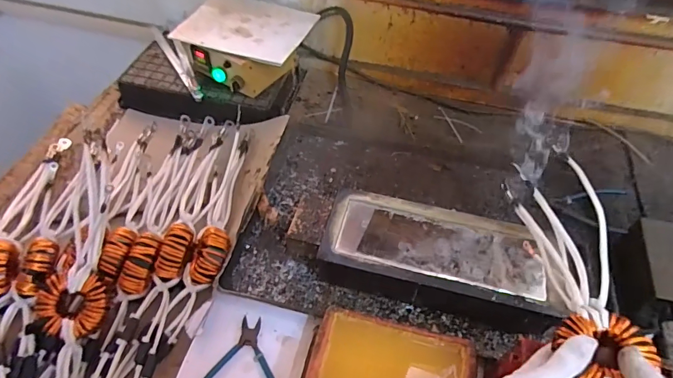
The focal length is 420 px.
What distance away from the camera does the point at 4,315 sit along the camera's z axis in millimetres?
577

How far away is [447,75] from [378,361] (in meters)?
0.691

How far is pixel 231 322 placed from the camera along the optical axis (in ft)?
1.986

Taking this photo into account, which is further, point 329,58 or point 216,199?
point 329,58

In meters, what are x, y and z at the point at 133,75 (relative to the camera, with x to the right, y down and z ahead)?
(-0.428, -0.239, 0.891)

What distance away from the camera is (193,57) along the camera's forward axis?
878mm

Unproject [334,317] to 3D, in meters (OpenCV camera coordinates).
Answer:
(-0.003, 0.172, 0.555)

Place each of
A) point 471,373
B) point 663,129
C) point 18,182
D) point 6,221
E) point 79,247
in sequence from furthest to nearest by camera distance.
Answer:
point 663,129 → point 18,182 → point 6,221 → point 79,247 → point 471,373

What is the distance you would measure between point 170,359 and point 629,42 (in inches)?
38.46

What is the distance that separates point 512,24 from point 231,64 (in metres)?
0.569

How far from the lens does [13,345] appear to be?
0.555m

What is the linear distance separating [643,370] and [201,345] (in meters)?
0.518

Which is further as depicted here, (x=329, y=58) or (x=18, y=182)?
(x=329, y=58)

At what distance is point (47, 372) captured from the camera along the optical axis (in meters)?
0.563

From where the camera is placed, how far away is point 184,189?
710mm

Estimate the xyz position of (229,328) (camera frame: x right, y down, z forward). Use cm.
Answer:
(-15.6, 20.4, 60.1)

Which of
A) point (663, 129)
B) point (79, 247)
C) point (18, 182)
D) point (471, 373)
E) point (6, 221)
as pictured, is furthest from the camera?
point (663, 129)

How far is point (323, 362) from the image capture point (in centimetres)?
52.1

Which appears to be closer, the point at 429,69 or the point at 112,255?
the point at 112,255

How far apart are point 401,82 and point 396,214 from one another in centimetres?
45.3

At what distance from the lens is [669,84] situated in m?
0.868

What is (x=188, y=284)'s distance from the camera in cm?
62.4

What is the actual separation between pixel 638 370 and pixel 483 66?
70.7cm
